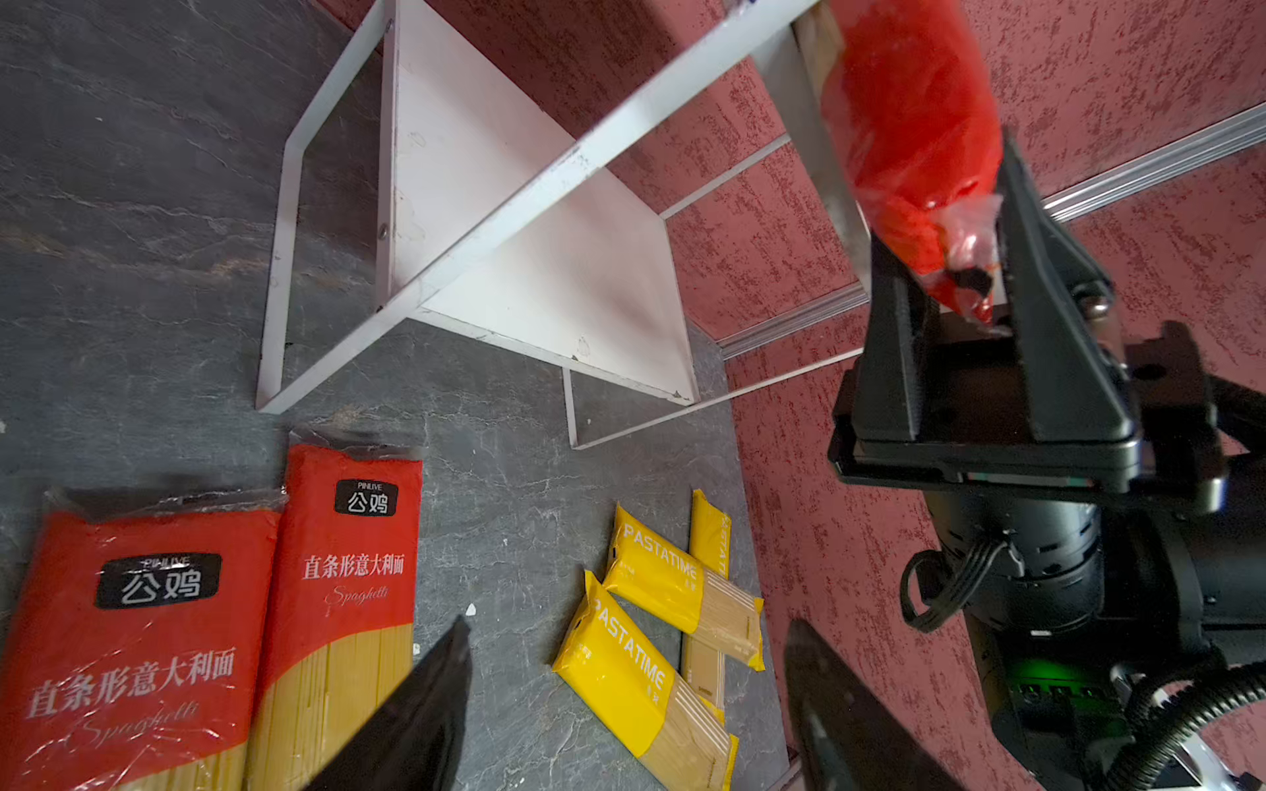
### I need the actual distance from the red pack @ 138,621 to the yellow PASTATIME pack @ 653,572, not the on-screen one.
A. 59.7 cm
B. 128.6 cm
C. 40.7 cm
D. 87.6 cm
C

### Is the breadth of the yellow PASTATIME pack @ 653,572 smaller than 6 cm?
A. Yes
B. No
B

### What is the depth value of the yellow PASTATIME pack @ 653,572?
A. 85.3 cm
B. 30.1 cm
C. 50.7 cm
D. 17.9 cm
C

